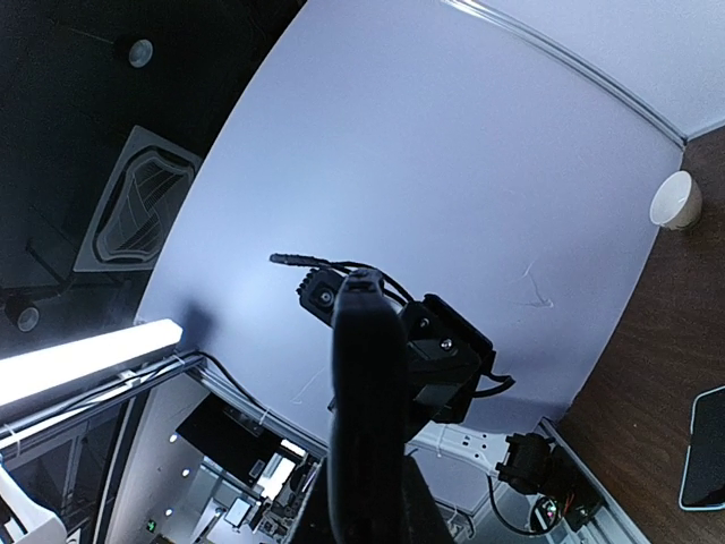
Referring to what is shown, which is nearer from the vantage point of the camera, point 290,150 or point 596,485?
point 596,485

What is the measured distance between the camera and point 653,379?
46.9cm

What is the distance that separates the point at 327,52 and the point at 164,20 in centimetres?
160.7

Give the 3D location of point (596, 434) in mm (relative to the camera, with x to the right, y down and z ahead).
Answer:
(388, 281, 534)

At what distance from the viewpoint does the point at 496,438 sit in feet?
1.746

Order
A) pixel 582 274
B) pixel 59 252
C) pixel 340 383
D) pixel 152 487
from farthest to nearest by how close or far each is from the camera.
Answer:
pixel 152 487 > pixel 59 252 > pixel 582 274 > pixel 340 383

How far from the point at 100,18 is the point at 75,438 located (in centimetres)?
352.1

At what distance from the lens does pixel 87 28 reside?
48.04 inches

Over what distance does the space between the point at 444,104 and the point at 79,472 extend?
450.9 cm

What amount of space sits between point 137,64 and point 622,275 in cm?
224.1

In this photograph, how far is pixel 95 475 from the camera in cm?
308.8

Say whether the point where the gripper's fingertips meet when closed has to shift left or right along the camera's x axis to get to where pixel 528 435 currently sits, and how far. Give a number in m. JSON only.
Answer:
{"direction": "right", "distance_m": 0.247}

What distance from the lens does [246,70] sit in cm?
244.3

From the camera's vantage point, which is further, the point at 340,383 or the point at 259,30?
the point at 259,30

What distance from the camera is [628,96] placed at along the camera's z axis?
2.221 ft

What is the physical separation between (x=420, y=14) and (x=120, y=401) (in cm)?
98.0

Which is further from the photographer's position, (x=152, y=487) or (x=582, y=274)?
(x=152, y=487)

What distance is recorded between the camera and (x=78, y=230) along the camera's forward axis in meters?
1.777

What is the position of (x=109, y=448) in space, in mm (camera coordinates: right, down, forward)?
(-2839, 1961, 3238)

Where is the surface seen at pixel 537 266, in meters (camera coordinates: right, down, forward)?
(0.340, -0.005, 0.723)

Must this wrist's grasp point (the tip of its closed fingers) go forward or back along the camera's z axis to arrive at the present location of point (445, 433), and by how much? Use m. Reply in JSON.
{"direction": "forward", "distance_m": 0.454}

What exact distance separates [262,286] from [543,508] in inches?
27.28

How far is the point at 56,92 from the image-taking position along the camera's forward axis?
125.1 centimetres

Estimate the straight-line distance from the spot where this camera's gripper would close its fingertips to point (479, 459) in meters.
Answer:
0.516

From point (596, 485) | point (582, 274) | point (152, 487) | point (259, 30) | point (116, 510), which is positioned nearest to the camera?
point (596, 485)

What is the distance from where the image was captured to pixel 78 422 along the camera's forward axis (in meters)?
0.407

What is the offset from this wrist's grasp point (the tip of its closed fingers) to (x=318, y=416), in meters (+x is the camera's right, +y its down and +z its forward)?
(-0.105, 0.254, 0.672)
